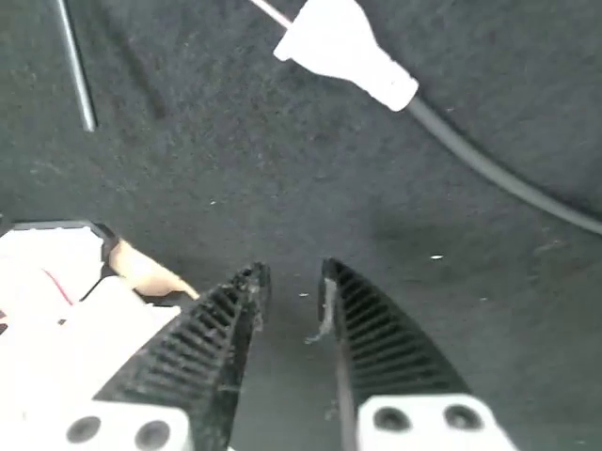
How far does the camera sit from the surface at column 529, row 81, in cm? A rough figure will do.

12 centimeters

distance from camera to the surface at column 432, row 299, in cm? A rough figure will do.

17 centimeters

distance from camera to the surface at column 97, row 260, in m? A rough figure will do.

0.19 meters

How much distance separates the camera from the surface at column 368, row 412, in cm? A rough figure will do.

8 centimeters

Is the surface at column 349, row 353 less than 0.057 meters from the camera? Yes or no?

No

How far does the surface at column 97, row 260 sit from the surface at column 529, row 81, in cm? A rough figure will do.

18 centimeters

